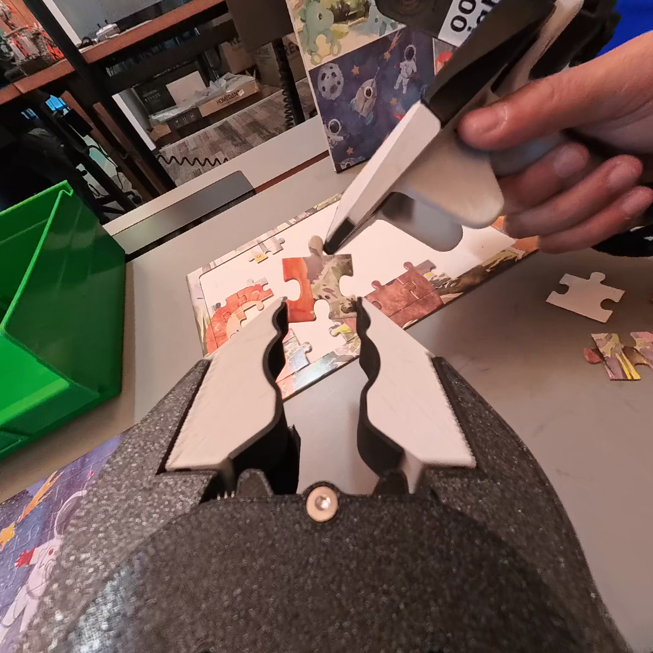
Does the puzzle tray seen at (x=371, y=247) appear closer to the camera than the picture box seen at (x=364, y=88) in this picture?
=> Yes.
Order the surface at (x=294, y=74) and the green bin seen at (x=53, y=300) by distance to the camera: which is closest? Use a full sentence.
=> Of the surface at (x=294, y=74) and the green bin seen at (x=53, y=300), the shallower in depth is the green bin seen at (x=53, y=300).
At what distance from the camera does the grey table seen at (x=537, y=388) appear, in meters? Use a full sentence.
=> The grey table seen at (x=537, y=388) sits 0.166 meters from the camera.
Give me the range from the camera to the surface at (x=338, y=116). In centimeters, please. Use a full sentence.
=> Measured from the camera, the surface at (x=338, y=116) is 34.0 centimeters away.
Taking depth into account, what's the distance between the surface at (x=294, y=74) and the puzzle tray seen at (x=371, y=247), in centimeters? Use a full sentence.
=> Measured in 3D, the distance from the surface at (x=294, y=74) to the puzzle tray seen at (x=371, y=247) is 363.4 centimeters.
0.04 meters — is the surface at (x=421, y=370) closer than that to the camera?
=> No.
